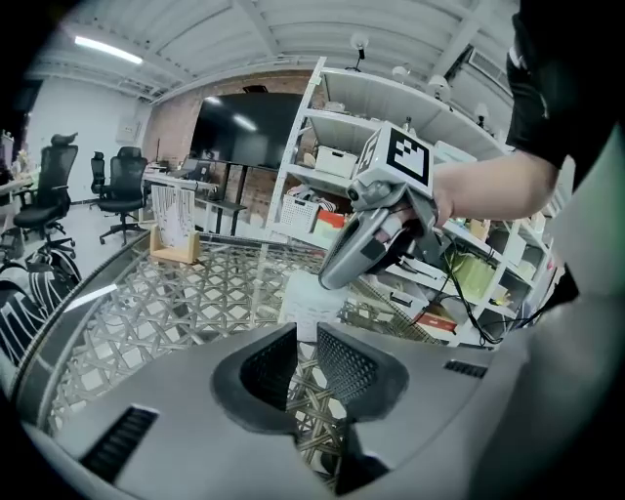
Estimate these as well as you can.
Estimate depth: the container at pixel column 311, row 300. Use millimeters. Reply in plain English. Answer: I'd estimate 161 millimeters.
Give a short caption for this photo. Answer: Hand-held grippers over a glass table
What's the depth to the spot at pixel column 293, row 292? Use millimeters. Reply in plain English. Answer: 165 millimeters from the camera.
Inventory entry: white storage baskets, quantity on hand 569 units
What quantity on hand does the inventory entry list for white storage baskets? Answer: The entry lists 569 units on hand.
What's the distance between the container at pixel column 311, row 300 and the spot at pixel column 306, row 289? Use millimeters. Reply in plain English. Answer: Around 14 millimeters.
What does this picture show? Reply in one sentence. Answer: A fisheye view of an office-like room shows a gripper's jaws in the foreground, a person's arm with another device bearing a black-and-white marker, a patterned table, and shelves and chairs behind.
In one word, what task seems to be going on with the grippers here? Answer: Grasping
